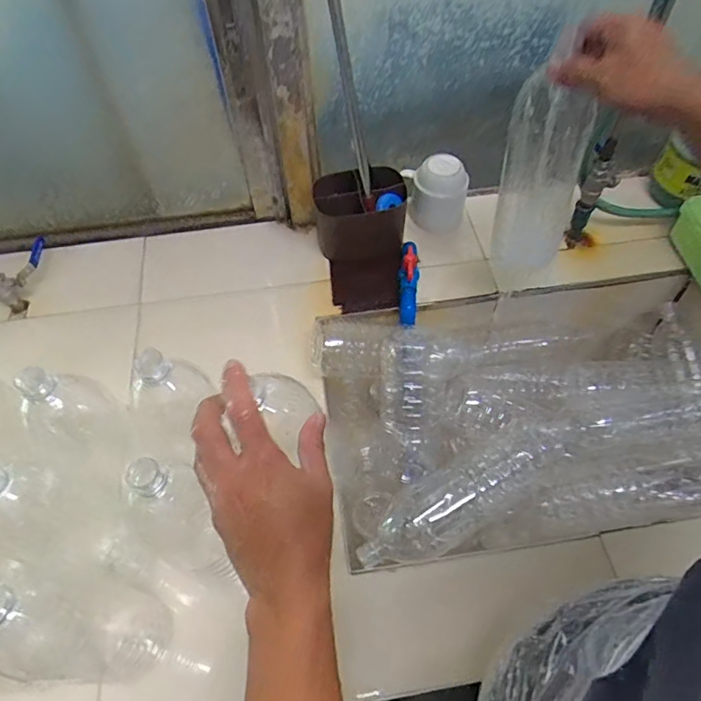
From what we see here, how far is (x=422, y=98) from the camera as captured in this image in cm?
87.3

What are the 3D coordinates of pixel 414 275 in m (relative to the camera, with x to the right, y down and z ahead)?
(0.106, -0.124, 0.836)

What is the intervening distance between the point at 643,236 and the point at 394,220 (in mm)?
509

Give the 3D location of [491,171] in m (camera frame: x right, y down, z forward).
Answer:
(0.296, -0.375, 1.066)

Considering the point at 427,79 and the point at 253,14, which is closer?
the point at 253,14

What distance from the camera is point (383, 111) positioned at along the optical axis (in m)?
0.875

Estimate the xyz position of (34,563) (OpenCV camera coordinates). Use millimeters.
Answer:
(-351, 236, 565)

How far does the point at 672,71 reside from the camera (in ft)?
1.579

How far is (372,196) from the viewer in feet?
2.902

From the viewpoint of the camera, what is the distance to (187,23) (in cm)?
69.8

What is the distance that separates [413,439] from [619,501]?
371 millimetres

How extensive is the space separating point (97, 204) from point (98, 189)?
0.099 feet

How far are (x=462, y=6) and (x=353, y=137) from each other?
0.243 metres

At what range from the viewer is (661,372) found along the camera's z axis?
2.634 ft

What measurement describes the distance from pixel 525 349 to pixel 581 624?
64.7 centimetres

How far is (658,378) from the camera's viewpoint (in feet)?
2.597

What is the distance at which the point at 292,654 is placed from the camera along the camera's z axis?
31.5cm

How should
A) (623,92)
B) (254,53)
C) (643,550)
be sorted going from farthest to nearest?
(254,53)
(643,550)
(623,92)

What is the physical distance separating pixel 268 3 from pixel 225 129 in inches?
8.97

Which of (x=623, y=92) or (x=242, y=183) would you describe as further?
(x=242, y=183)

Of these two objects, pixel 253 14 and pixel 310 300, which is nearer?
pixel 253 14

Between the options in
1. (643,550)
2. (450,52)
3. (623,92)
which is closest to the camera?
(623,92)

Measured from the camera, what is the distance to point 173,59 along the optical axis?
2.447 ft
